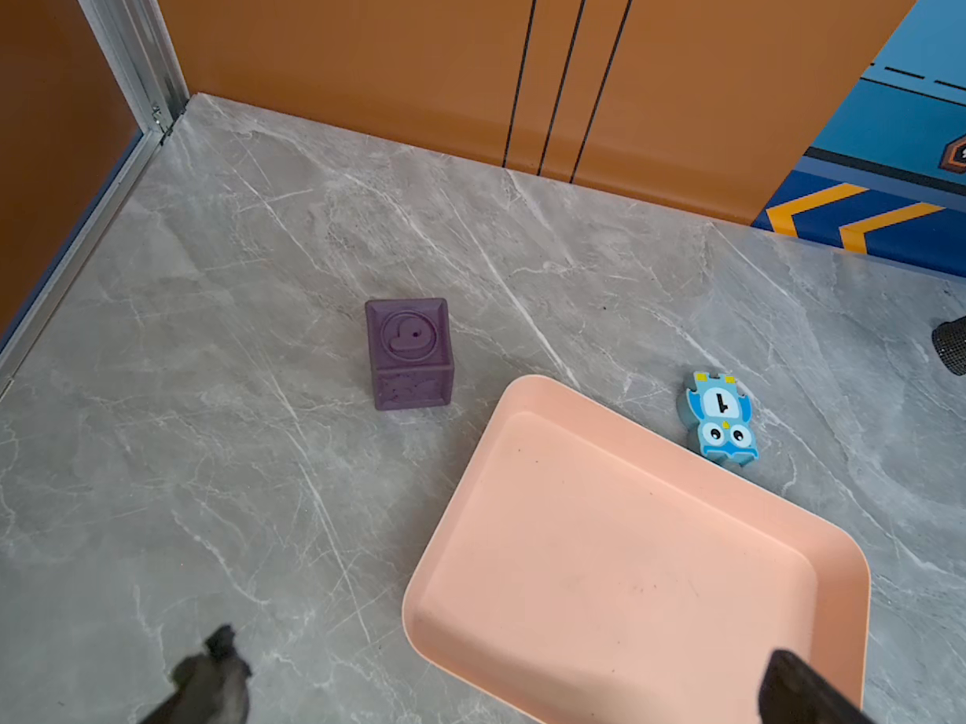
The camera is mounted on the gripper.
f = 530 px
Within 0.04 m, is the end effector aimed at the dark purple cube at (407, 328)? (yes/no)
no
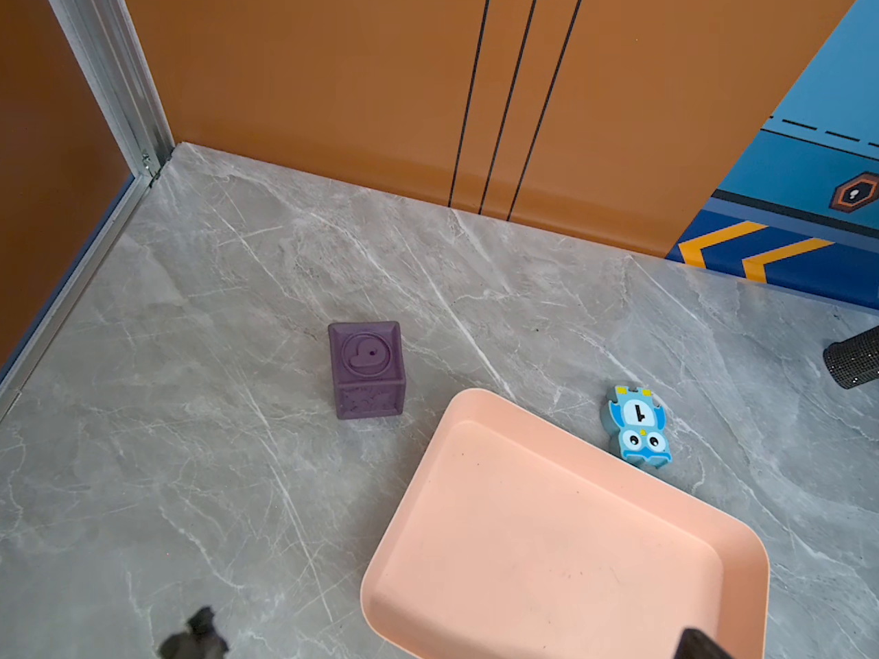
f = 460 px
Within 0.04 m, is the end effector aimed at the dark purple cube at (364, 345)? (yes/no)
no
